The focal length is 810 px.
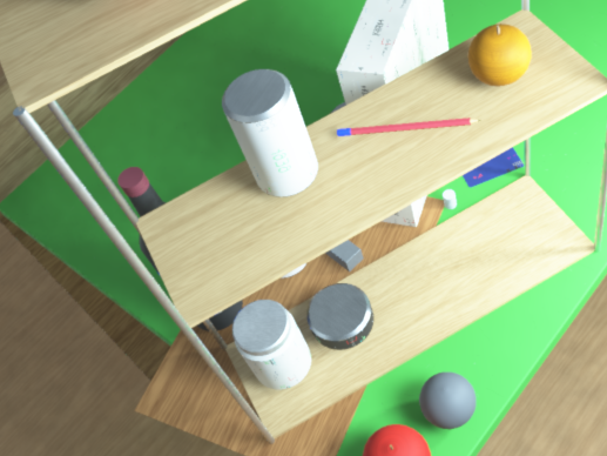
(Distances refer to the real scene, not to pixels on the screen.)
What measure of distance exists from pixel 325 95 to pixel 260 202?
539 millimetres

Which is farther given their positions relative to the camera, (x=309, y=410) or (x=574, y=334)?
(x=574, y=334)

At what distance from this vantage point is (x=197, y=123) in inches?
53.41

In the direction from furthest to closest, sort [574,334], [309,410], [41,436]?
[41,436], [574,334], [309,410]

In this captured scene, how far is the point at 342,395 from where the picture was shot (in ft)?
3.324

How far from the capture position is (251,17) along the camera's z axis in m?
1.481

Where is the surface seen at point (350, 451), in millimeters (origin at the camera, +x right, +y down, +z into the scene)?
(57, 272, 975)

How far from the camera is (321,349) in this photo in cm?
105.7

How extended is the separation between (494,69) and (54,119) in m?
0.833

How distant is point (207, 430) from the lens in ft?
3.398

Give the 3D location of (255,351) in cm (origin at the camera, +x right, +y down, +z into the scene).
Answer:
(-5.7, 14.6, 95.2)

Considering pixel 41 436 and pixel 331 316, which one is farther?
pixel 41 436

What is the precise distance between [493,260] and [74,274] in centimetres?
85.4

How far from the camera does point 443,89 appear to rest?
0.855 meters

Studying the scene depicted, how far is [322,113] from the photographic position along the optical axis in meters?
1.304

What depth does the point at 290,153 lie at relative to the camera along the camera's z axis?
771 millimetres

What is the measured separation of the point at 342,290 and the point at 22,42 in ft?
1.945

